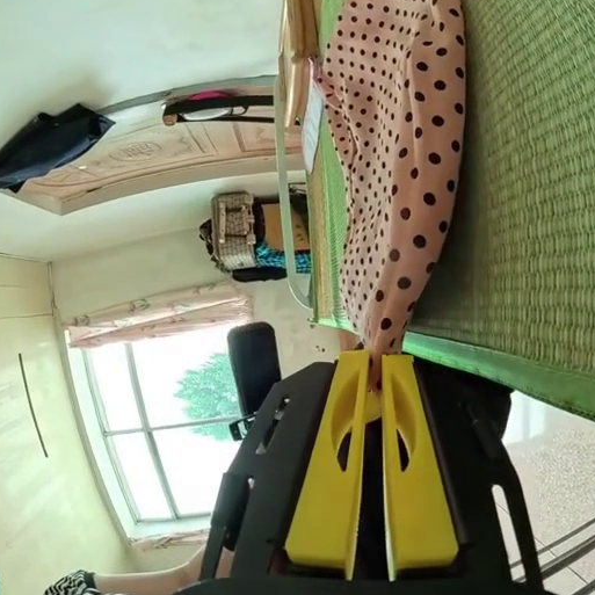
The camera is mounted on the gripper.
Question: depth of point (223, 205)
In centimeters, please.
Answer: 259 centimeters.

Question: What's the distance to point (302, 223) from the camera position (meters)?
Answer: 2.70 meters.

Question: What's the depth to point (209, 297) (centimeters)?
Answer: 328 centimeters.

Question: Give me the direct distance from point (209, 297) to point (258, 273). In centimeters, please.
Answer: 58 centimeters.

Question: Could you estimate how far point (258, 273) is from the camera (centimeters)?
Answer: 311 centimeters.

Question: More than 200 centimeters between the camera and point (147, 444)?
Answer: Yes.

